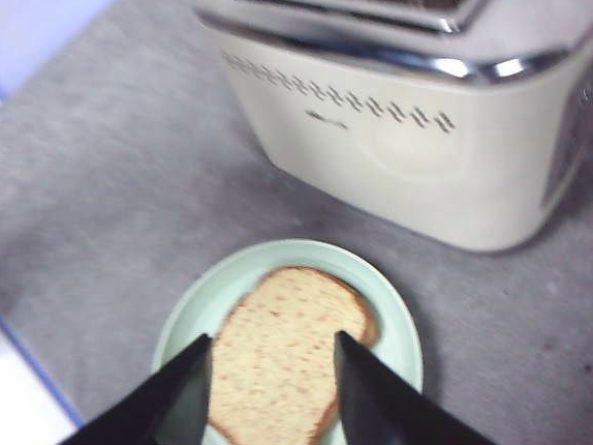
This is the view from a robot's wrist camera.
What's the fingertip-to-target distance if the target is the plate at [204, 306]? Answer in a sentence. The plate lies roughly 28.0 cm from the fingertips.
camera to the bread distance pls
Answer in a sentence. Relative to the camera, the bread sits at a depth of 33.0 cm.
Estimate the gripper-frame move that brings the fingertips to the toaster. Answer in a sentence. In the end effector's own frame, reaching the toaster takes a move of 8.3 cm right, 4.7 cm up and 14.0 cm forward.
The bread: how far above or below the gripper axis, as the wrist camera sees it? Answer in a sentence. According to the wrist camera, the bread sits relative to the claw's center line at 15.5 cm down.
